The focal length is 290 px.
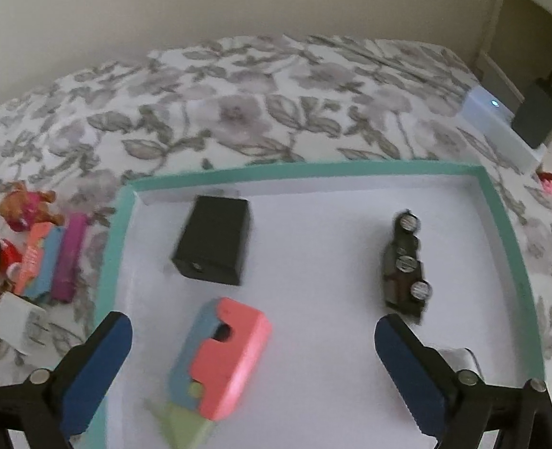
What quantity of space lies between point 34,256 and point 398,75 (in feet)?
1.43

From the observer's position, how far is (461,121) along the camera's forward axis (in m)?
0.27

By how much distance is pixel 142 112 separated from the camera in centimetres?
27.1

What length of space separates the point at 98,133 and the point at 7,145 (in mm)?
218

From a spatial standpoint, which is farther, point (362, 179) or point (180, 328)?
point (362, 179)

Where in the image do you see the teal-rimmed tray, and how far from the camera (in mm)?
(504, 235), 178 mm

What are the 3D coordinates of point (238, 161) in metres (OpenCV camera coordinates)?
(-0.032, -0.054, 0.245)

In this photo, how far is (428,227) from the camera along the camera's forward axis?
0.670 ft

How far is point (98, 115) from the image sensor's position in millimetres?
274

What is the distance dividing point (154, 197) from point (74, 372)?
6.78 inches

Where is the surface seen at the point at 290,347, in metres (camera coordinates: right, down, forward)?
(0.010, 0.074, 0.168)

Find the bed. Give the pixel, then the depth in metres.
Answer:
(245, 107), 0.268 metres

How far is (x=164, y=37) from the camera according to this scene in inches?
15.17

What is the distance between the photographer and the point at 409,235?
16.8 cm

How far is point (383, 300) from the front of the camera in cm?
17.9

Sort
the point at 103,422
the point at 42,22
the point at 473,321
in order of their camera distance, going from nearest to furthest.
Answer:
the point at 103,422
the point at 473,321
the point at 42,22

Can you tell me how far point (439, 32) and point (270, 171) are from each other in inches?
17.62

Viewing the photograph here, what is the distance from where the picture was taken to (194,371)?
0.466 feet

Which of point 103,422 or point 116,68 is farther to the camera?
point 116,68
